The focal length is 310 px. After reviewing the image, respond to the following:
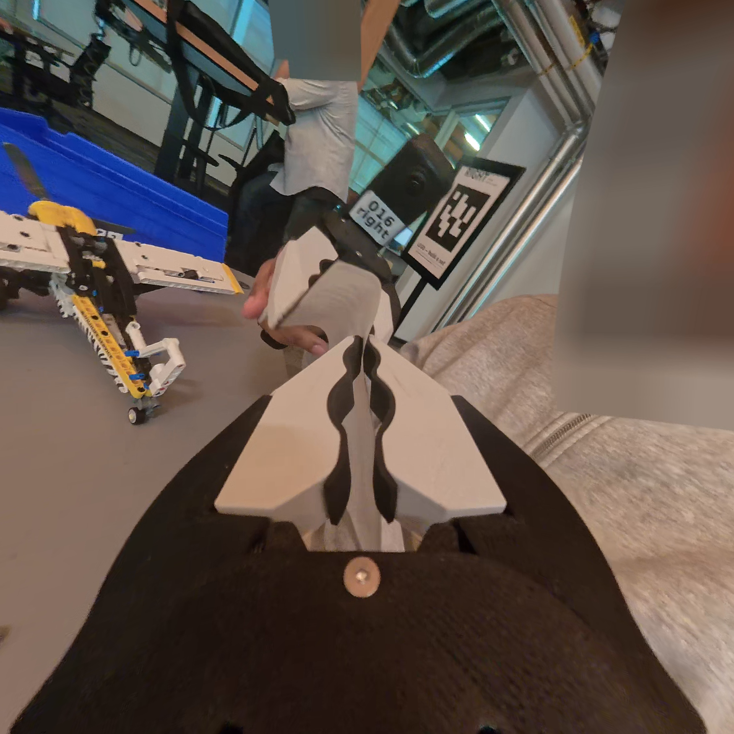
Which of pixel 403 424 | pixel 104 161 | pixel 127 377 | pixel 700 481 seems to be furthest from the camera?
pixel 104 161

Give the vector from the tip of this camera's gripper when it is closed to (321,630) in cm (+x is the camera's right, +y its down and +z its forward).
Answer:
(-0.7, 5.2, -10.8)

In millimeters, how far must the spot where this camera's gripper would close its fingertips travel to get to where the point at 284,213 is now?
2135

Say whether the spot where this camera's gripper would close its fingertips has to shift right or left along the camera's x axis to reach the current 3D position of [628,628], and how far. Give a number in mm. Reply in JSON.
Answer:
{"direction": "right", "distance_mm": 41}

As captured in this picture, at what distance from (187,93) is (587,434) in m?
1.790

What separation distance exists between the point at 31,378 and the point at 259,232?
79.56 inches

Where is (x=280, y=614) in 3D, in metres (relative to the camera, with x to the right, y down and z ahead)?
(-0.013, 0.037, 0.046)

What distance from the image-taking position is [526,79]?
8.292ft

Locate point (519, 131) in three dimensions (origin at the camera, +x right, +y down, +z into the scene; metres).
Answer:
(1.310, -2.021, 2.641)

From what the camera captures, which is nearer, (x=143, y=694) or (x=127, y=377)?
(x=143, y=694)

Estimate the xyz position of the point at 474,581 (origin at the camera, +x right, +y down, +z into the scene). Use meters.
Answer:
(0.017, 0.035, 0.050)

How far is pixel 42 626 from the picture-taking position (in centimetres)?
14.7

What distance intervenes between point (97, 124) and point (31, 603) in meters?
6.211

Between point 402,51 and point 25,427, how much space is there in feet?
14.265

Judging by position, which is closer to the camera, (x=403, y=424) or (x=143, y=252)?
(x=403, y=424)

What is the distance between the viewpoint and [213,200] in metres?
1.959

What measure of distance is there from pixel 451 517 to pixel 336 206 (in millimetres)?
2122

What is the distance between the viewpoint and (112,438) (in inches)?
9.39

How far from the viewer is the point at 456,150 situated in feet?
12.068

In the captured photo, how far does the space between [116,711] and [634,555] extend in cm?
25.7

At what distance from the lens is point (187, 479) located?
70mm

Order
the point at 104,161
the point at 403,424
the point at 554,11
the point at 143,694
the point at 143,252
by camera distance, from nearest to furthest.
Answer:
the point at 143,694
the point at 403,424
the point at 143,252
the point at 104,161
the point at 554,11

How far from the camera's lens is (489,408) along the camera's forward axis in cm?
30.6

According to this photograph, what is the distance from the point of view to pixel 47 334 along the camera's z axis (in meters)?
0.284

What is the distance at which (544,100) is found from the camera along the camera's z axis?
2549 mm

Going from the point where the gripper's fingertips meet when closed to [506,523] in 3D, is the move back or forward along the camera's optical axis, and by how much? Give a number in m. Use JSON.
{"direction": "back", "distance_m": 0.091}

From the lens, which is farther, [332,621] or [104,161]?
[104,161]
